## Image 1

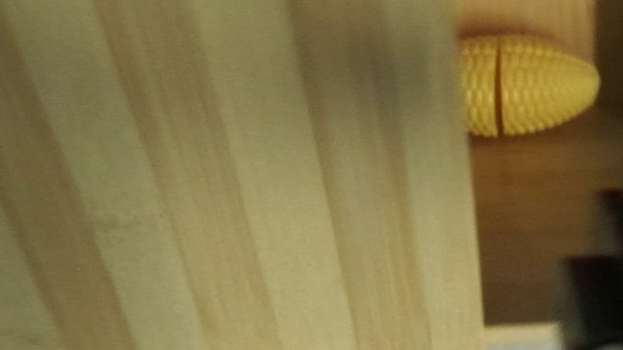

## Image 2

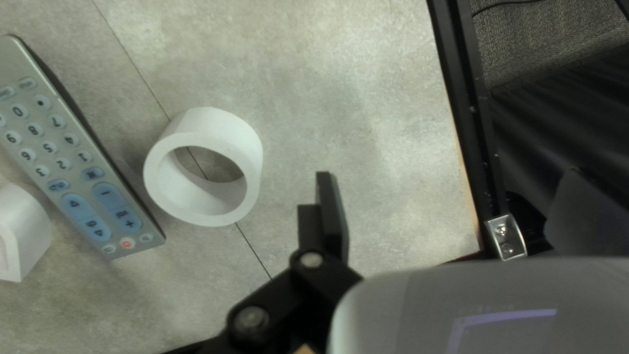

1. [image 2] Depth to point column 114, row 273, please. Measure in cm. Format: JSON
{"value_cm": 30.3}
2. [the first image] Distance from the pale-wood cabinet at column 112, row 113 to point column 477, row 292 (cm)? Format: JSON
{"value_cm": 10.5}
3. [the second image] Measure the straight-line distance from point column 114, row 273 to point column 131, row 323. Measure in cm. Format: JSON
{"value_cm": 5.8}
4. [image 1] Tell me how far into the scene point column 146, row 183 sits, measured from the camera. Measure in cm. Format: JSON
{"value_cm": 23.2}
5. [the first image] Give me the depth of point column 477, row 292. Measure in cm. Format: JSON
{"value_cm": 23.0}
